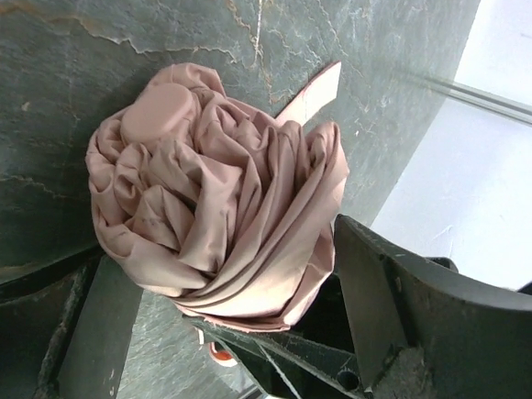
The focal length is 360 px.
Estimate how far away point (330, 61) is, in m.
0.22
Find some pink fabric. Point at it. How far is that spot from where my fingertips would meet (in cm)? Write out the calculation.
Where the fingertips would meet: pixel (239, 227), depth ~ 14.9 cm
Pink fabric: pixel (216, 197), depth ~ 9.5 cm
Forward = object depth - fingertip depth = 9.5 - 14.9 = -5.4 cm
Right of the fingertips ~ -0.5 cm
Down from the fingertips ~ -1.5 cm
Distance = sqrt(forward**2 + right**2 + down**2) = sqrt((-5.4)**2 + (-0.5)**2 + (-1.5)**2) = 5.6 cm
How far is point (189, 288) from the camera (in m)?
0.11
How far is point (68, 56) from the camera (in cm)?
9.1
